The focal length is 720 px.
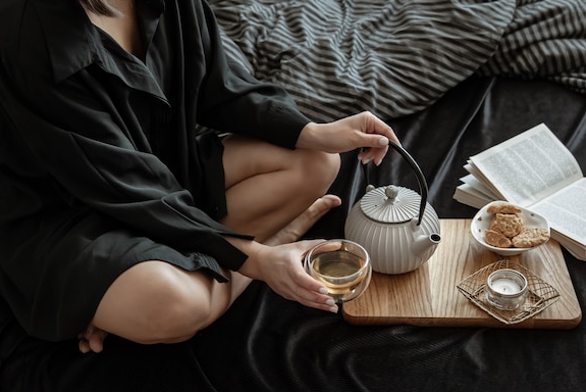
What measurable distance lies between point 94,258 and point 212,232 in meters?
0.18

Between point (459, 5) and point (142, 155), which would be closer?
point (142, 155)

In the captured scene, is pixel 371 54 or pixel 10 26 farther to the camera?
pixel 371 54

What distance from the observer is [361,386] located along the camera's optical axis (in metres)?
1.08

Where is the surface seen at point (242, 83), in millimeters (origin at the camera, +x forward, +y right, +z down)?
(1310, -92, -204)

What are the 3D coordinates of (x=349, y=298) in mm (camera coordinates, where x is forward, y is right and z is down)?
(1090, 84, 154)

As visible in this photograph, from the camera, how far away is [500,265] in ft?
4.06

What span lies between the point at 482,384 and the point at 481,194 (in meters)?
0.43

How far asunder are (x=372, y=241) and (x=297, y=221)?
0.80 ft

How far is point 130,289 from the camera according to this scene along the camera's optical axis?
1.03m

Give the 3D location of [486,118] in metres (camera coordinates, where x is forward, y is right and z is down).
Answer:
(1.59, 0.42, -0.17)

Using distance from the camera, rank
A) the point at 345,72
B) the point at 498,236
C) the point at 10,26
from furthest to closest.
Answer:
the point at 345,72
the point at 498,236
the point at 10,26

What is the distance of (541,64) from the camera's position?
1647mm

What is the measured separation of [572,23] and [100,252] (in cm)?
121

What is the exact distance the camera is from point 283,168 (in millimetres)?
1303

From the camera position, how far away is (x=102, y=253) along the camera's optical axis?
3.45 ft

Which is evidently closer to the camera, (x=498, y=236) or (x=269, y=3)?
(x=498, y=236)

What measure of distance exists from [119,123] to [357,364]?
1.71 feet

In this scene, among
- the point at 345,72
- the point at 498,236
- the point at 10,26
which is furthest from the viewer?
the point at 345,72

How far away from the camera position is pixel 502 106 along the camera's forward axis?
5.32ft

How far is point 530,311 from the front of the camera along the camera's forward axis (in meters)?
1.14

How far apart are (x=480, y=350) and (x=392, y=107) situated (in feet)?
2.03

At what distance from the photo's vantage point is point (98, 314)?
3.47ft
